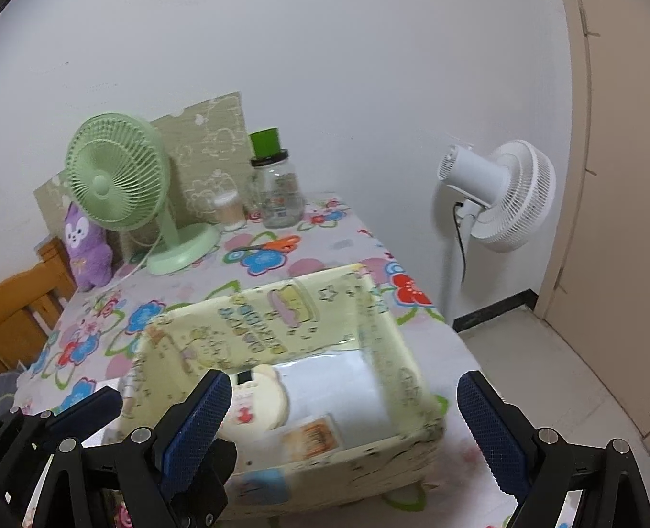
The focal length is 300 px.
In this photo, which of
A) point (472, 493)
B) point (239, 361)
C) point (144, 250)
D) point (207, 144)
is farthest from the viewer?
point (144, 250)

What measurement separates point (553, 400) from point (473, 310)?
51.9 cm

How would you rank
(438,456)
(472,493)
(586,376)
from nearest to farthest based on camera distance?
1. (472,493)
2. (438,456)
3. (586,376)

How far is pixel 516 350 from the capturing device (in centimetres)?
100.6

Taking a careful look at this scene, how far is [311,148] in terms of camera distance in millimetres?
635

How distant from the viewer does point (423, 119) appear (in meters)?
0.645

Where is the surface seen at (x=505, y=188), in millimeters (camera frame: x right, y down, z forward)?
(399, -180, 558)

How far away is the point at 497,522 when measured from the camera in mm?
118

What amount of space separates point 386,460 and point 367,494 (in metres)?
0.062

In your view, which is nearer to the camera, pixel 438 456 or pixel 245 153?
pixel 438 456

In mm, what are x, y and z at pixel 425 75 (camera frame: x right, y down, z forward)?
(234, -468, 584)

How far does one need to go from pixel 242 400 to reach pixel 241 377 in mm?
27

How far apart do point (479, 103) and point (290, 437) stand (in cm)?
85.1

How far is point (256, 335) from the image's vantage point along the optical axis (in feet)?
0.815

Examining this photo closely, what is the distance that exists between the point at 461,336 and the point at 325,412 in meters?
1.094

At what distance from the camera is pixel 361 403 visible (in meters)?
0.228

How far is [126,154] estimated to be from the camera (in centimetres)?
34.8

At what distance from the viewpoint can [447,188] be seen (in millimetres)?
761

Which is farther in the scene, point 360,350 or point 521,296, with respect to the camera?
point 521,296

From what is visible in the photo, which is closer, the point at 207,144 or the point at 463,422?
the point at 463,422

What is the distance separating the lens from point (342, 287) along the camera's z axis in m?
0.244

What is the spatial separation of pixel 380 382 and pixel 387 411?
0.088ft

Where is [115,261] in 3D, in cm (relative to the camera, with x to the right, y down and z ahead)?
(-54.4, -2.1, 62.3)
